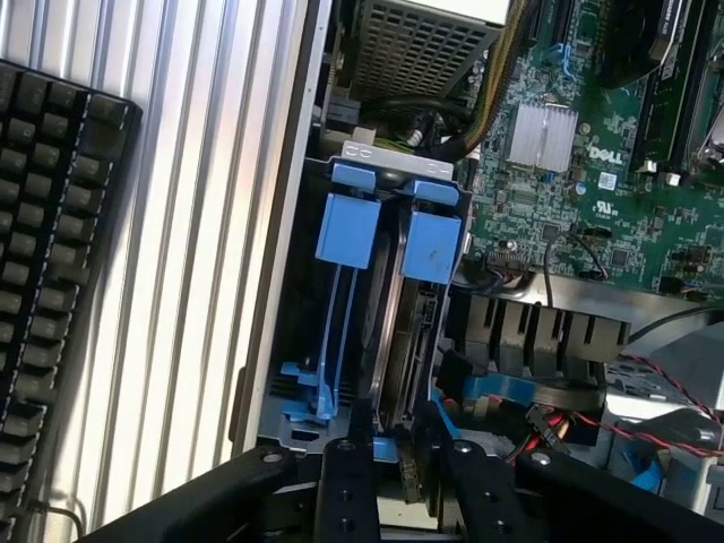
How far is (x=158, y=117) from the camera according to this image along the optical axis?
0.314 meters

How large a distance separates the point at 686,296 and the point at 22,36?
515 millimetres

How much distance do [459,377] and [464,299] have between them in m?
0.048

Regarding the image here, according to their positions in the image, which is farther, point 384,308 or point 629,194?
point 629,194

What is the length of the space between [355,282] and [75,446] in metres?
0.268

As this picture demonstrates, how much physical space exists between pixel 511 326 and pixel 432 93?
0.444ft

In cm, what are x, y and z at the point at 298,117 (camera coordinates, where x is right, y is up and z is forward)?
(-2.2, 5.6, 15.6)

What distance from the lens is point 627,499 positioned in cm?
8.7

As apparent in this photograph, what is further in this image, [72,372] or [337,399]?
[72,372]

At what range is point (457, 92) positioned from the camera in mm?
307

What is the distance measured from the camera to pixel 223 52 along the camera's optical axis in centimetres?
31.5

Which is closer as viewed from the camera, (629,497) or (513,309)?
(629,497)

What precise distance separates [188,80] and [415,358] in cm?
26.0

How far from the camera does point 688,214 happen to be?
1.101ft

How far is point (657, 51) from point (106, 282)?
38.4 centimetres

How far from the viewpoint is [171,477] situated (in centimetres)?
33.9

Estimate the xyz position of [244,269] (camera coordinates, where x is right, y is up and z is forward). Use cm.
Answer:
(-8.6, 0.5, 32.9)

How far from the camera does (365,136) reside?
0.225 metres

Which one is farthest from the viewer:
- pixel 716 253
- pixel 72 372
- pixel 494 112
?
pixel 716 253

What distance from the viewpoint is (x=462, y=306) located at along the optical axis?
25.5 centimetres

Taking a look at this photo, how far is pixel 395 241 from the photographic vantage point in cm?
18.7

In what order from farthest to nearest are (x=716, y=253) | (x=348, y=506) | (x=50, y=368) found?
(x=716, y=253) → (x=50, y=368) → (x=348, y=506)

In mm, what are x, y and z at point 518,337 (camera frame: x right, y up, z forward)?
(89, -34, 250)
